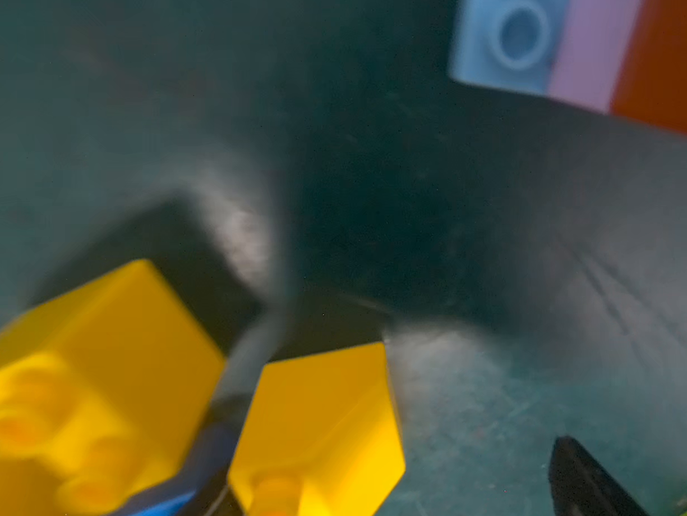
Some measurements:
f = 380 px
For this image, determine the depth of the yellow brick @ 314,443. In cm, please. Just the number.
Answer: 7.2
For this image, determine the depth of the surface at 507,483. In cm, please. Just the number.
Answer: 12.0
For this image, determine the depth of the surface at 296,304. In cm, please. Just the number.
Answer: 9.2
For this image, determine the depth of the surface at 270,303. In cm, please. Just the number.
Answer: 9.2
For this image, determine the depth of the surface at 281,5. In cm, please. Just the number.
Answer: 6.6
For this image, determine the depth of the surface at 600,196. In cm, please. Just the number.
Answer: 7.7
